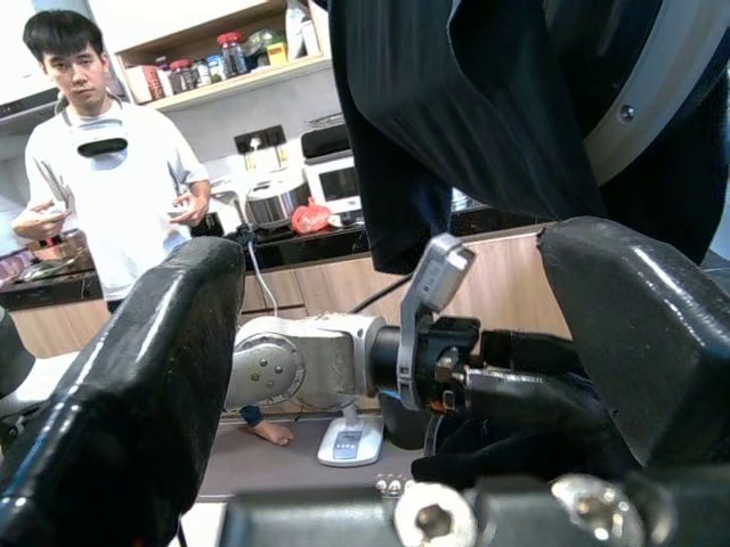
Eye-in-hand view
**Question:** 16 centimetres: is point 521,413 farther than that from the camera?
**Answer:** Yep.

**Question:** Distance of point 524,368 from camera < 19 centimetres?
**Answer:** Nope.

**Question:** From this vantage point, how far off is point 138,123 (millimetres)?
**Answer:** ~1287 millimetres.

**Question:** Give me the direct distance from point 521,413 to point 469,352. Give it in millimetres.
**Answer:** ~45 millimetres.

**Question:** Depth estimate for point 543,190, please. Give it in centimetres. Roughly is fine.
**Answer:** ~30 centimetres.

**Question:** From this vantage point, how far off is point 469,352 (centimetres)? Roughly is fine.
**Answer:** ~28 centimetres.

